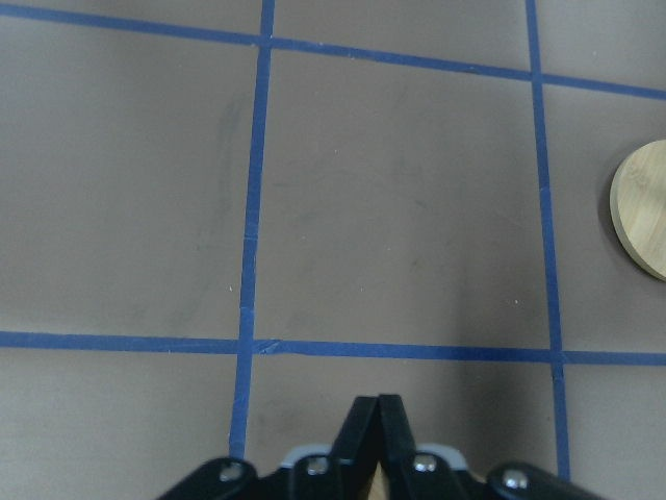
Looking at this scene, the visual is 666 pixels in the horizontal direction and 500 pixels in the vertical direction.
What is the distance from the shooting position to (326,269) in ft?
1.161

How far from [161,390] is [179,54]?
0.810ft

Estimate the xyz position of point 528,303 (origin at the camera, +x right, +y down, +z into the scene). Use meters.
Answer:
(0.149, 0.041, 0.374)

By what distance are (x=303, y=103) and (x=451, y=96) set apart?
0.406ft

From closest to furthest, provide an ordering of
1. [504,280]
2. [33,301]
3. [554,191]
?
[33,301], [504,280], [554,191]

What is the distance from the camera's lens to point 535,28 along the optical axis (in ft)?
1.413

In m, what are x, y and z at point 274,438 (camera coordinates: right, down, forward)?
(-0.041, 0.126, 0.324)

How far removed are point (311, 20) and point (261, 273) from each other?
213 millimetres

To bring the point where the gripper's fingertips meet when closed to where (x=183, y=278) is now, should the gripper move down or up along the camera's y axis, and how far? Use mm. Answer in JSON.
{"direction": "up", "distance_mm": 38}

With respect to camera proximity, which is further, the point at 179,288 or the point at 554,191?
the point at 554,191

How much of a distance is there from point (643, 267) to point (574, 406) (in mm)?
129

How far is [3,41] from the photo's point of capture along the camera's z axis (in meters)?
0.350

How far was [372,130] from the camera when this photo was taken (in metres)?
0.383

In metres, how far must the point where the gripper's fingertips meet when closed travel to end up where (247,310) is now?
0.193

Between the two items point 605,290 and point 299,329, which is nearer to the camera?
point 299,329

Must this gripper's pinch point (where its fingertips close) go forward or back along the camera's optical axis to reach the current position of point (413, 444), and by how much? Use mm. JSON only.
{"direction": "back", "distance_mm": 34}

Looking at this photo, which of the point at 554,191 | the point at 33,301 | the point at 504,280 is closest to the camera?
the point at 33,301

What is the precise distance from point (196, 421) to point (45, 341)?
0.111 metres

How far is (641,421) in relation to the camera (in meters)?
0.369

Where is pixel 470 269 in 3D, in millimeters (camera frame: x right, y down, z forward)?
(104, 15, 372)

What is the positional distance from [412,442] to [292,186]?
0.854 feet

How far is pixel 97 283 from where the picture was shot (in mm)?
326

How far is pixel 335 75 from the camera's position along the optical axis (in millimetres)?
388

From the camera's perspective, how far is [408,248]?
0.368 meters

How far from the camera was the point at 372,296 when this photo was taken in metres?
0.355

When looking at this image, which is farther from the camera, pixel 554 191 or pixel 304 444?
pixel 554 191

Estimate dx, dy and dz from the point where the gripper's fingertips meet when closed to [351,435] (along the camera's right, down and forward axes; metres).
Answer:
(-0.007, -0.008, -0.030)
